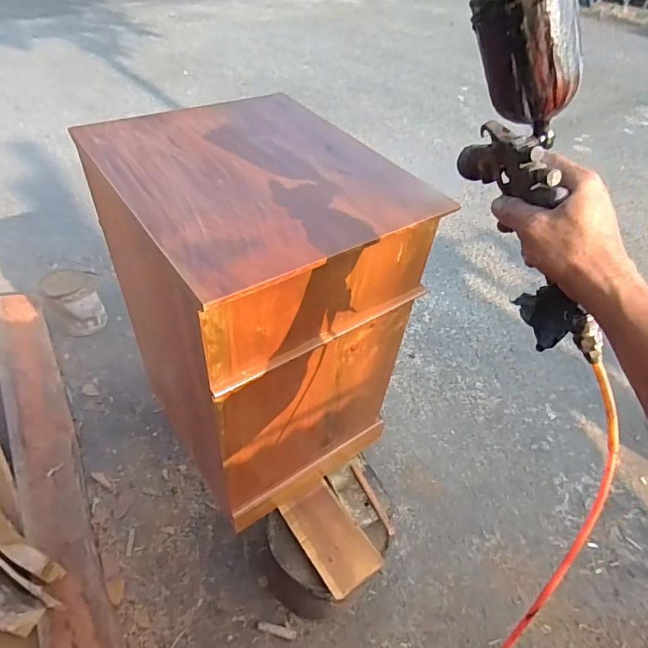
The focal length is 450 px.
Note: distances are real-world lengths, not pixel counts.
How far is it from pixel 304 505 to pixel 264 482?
4.19 inches

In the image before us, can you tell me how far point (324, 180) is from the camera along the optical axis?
2.250ft

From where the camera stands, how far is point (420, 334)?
6.986ft

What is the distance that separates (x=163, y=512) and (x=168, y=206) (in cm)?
117.0

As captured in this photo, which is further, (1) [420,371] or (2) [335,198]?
(1) [420,371]

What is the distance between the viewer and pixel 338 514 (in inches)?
40.95

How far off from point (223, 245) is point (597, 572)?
164.3 centimetres

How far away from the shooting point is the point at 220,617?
1.269 m

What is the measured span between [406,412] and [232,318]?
4.458ft

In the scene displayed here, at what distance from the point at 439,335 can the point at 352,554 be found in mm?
1319

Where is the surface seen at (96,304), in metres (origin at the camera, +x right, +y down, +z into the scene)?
(-0.953, -0.084, 1.891)

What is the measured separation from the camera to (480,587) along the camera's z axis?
1.365 meters

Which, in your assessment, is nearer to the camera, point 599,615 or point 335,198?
point 335,198

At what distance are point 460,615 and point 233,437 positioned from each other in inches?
40.47

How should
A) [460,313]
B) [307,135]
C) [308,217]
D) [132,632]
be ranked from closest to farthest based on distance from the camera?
[308,217], [307,135], [132,632], [460,313]

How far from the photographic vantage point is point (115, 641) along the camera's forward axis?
1186 millimetres

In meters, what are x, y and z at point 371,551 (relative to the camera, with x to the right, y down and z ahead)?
(0.105, 0.499, 0.992)

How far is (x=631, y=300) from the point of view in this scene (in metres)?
0.321

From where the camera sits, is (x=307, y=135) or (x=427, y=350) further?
(x=427, y=350)

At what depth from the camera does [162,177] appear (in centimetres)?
66.2

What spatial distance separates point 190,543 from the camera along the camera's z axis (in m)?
1.394

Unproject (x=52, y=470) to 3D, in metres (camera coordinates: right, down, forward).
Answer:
(-0.869, 0.470, 1.447)

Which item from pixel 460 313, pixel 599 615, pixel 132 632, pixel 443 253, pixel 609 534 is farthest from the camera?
pixel 443 253
